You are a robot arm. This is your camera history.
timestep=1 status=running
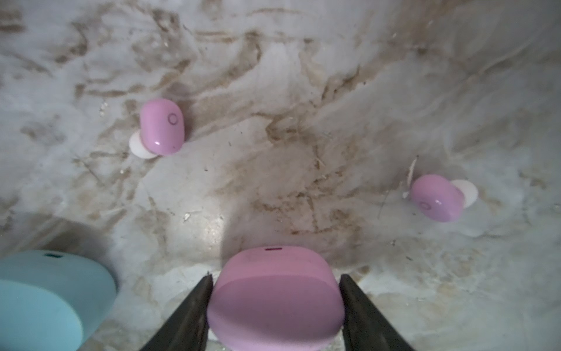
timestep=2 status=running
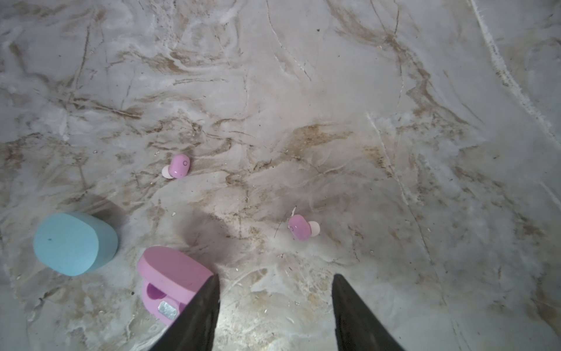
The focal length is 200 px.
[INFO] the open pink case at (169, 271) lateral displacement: Left by 7.1 cm
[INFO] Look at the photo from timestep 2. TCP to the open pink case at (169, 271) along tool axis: 3.2 cm
